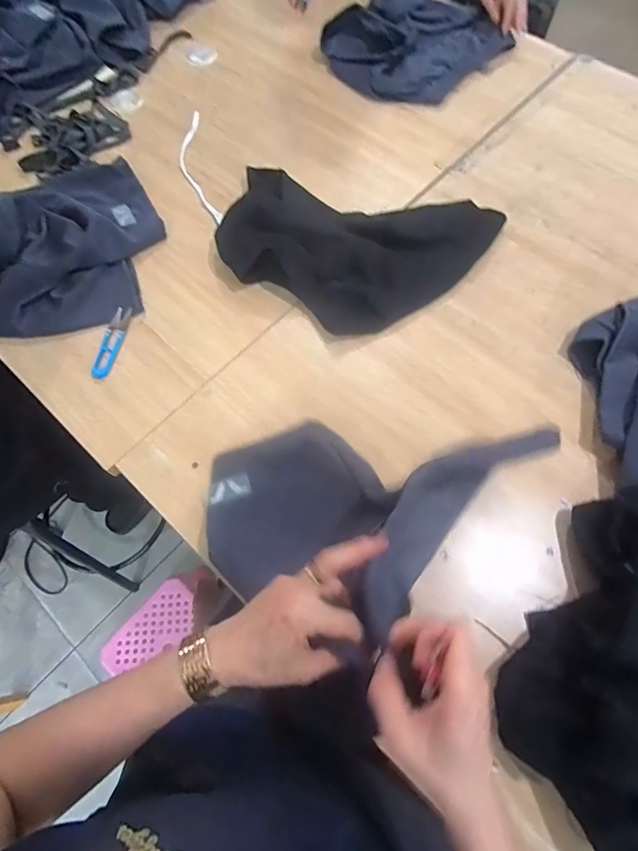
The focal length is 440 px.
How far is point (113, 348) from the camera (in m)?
0.643
